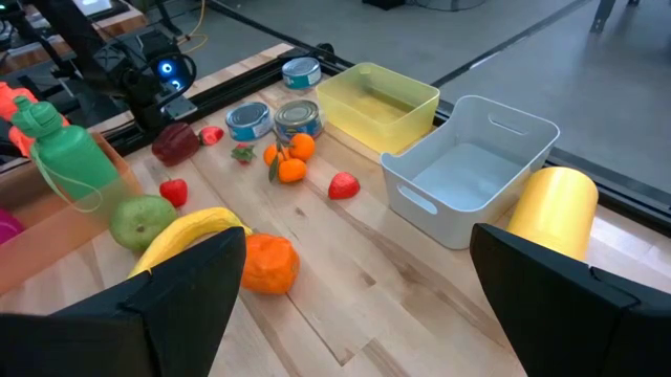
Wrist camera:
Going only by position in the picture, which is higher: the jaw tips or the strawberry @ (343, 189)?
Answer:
In the picture, the strawberry @ (343, 189) appears higher than the jaw tips.
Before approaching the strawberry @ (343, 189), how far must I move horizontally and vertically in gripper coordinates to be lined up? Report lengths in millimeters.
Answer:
To center the strawberry @ (343, 189) on the tool axis, the gripper moves 1 millimeter to the right and 118 millimeters down.
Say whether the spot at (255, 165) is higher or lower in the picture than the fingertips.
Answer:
In the picture, the spot at (255, 165) appears higher than the fingertips.
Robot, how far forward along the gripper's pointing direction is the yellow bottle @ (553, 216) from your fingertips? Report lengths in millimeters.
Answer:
The yellow bottle @ (553, 216) lies ahead of the gripper tips, along the gripper axis, by 207 millimeters.
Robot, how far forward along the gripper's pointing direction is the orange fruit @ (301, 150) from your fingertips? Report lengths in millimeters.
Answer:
The orange fruit @ (301, 150) lies ahead of the gripper tips, along the gripper axis, by 425 millimeters.
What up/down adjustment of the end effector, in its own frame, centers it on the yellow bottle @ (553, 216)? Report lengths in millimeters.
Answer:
The up/down offset of the yellow bottle @ (553, 216) from the tool axis, in the gripper's own frame, is 90 millimeters down.
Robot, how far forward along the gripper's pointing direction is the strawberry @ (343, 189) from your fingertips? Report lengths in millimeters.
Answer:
The strawberry @ (343, 189) lies ahead of the gripper tips, along the gripper axis, by 355 millimeters.
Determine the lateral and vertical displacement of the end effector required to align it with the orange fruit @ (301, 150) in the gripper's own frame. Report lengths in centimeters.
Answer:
In the tool frame, pointing the fingers straight at the orange fruit @ (301, 150) calls for a shift of 6.3 centimeters to the left and 8.0 centimeters down.
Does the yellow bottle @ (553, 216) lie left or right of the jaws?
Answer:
The yellow bottle @ (553, 216) is positioned to the gripper's right.
